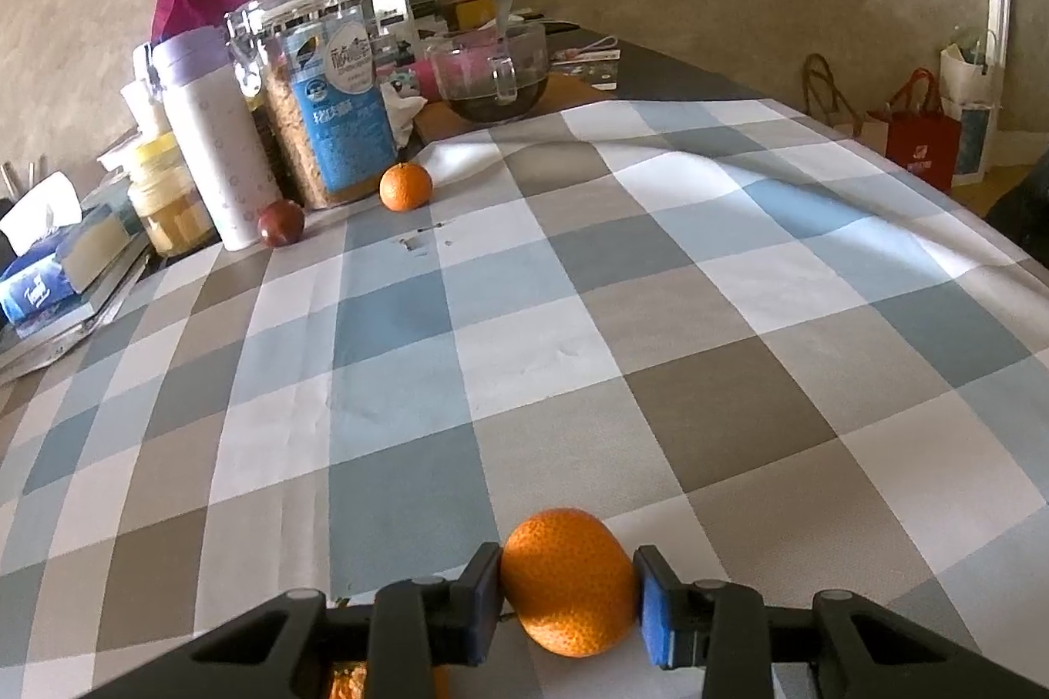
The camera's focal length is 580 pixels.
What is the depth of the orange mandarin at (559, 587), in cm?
12.8
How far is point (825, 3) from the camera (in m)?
1.320
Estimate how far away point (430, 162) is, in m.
0.413
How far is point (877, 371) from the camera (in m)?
0.213
